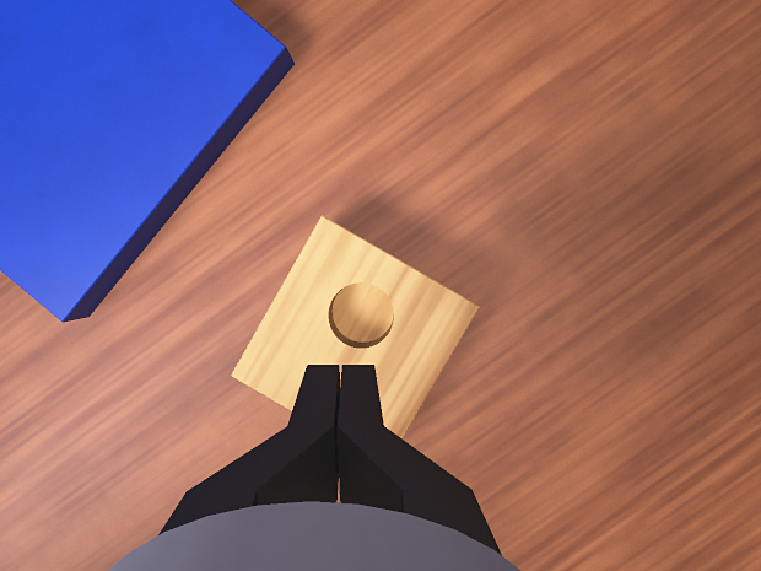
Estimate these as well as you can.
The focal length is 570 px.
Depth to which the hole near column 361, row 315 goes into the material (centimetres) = 1.6
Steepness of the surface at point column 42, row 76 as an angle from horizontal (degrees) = 0
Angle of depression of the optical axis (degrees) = 87
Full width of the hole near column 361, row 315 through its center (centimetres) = 2.7
